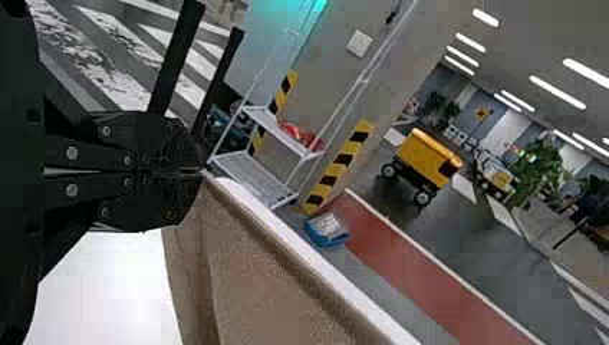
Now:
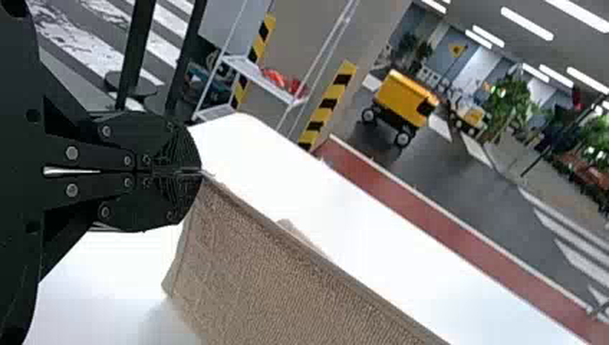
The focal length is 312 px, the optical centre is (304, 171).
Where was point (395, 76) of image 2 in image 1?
[418, 135]
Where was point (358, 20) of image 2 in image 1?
[377, 82]
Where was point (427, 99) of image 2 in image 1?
[449, 160]
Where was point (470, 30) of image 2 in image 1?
[499, 94]
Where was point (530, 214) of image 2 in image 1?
[564, 294]
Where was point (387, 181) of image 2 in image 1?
[400, 242]
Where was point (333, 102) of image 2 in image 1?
[349, 158]
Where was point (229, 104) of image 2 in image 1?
[246, 150]
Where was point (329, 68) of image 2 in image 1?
[346, 125]
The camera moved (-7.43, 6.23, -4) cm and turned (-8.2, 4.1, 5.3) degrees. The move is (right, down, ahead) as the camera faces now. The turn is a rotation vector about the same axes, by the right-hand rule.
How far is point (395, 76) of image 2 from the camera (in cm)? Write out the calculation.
Match in image 1: (418, 135)
Lens distortion: small
With the camera's turn undone = (418, 135) rotated by (8.2, -4.1, -5.3) degrees = (390, 81)
Parallax in x = 390 − 395 = -5 px, too small to triangulate
Depth ≈ 383.7 cm
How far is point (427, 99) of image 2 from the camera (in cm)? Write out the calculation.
Match in image 1: (449, 160)
Lens distortion: small
With the camera's turn undone = (449, 160) rotated by (8.2, -4.1, -5.3) degrees = (421, 104)
Parallax in x = 421 − 427 = -6 px, too small to triangulate
Depth ≈ 373.4 cm
